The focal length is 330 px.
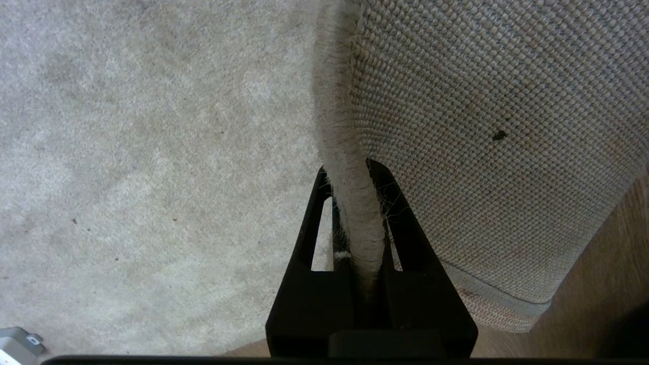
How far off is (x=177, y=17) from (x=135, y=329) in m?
0.359

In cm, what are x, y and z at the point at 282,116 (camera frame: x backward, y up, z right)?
(-25.6, 5.5, -3.4)

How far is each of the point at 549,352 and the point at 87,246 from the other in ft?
1.884

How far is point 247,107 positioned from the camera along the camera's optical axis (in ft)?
0.827

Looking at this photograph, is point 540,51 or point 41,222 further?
point 41,222

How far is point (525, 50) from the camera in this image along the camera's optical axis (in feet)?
0.597

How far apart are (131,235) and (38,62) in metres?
0.162

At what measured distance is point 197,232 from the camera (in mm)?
316

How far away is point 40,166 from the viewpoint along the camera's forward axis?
274 millimetres

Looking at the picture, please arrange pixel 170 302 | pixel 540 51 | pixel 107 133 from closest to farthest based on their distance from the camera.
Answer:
pixel 540 51
pixel 107 133
pixel 170 302

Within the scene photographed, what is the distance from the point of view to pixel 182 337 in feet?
1.323

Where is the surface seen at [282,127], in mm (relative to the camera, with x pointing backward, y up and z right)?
(-262, 47, -34)

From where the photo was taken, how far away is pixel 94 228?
1.021ft

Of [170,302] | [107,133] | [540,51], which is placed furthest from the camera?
[170,302]

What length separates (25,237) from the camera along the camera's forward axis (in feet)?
1.030

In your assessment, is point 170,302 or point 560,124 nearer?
point 560,124

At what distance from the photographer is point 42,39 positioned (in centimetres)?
22.1

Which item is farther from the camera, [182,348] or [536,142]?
[182,348]

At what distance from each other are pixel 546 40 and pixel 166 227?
32.6 cm

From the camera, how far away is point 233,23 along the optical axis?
0.725ft

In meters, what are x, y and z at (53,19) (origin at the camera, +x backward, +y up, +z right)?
(-0.214, 0.111, -0.179)

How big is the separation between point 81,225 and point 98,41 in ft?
0.585

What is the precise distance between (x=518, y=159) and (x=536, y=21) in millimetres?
81
